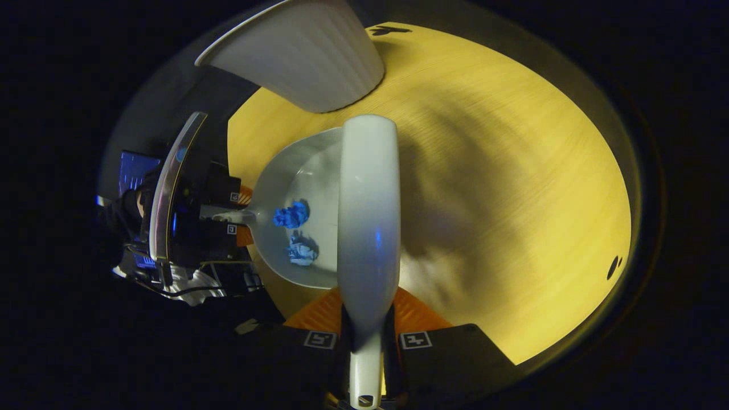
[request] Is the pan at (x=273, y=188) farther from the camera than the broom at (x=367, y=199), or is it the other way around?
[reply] The pan
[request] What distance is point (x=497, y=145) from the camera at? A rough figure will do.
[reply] 17 centimetres
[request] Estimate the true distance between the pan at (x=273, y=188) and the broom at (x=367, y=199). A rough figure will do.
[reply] 20 centimetres
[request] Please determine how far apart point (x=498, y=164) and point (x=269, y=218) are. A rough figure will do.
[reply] 32 centimetres
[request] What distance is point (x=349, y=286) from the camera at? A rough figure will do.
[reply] 9 centimetres
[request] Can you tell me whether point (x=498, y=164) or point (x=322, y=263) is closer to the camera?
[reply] Point (x=498, y=164)
